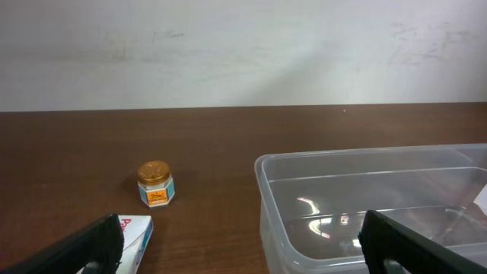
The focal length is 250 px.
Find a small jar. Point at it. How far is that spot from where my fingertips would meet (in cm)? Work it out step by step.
Where the fingertips would meet: at (242, 225), depth ≈ 9.5 cm
Small jar: at (156, 183), depth ≈ 30.4 cm
Ahead = object depth − fingertip depth = 30.4 − 9.5 = 20.9 cm
Right of the fingertips ≈ -10.8 cm
Down from the fingertips ≈ 2.2 cm
Straight-line distance = √(ahead² + right² + down²) = √(20.9² + (-10.8)² + 2.2²) = 23.6 cm
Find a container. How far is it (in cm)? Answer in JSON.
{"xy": [418, 183], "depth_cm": 33.0}
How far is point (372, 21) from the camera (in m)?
0.586
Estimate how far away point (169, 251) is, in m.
0.270
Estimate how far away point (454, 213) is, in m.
0.336
